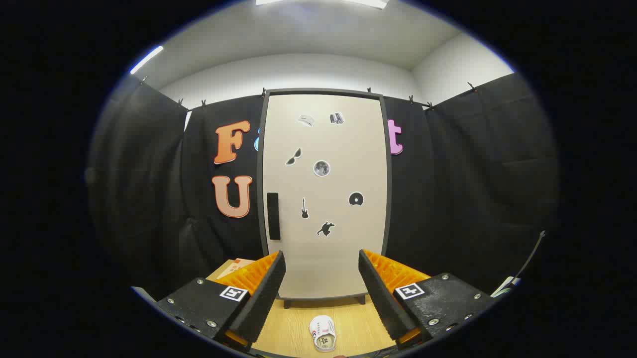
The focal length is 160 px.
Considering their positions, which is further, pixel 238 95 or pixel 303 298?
pixel 238 95

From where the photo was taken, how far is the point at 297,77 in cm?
108.8

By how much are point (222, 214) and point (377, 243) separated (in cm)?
89.6

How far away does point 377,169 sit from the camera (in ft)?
1.450

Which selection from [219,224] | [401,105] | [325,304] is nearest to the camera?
[325,304]

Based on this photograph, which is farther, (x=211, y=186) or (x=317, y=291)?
(x=211, y=186)

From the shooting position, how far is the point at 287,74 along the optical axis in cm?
108.1

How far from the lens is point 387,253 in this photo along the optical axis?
0.981 metres

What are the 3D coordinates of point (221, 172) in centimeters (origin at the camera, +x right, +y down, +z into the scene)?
(-63.9, -9.3, 89.1)

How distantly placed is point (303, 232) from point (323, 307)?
1.451 feet

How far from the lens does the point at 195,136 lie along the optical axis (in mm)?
882

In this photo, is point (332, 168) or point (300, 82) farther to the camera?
point (300, 82)

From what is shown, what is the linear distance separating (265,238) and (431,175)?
1161mm

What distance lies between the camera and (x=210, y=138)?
2.960 ft

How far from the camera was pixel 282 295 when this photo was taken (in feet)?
1.446

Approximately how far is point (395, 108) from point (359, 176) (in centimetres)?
104.9

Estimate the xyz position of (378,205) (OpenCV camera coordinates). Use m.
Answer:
(0.162, 0.065, 0.444)

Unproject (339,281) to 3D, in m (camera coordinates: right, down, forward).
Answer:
(0.055, 0.360, 0.448)

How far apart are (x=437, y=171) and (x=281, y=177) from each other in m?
1.142

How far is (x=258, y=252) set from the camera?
887mm

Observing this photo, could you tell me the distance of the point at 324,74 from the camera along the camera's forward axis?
1.112m

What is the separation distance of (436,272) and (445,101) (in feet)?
4.959

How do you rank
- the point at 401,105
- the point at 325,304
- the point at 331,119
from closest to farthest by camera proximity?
the point at 331,119 → the point at 325,304 → the point at 401,105
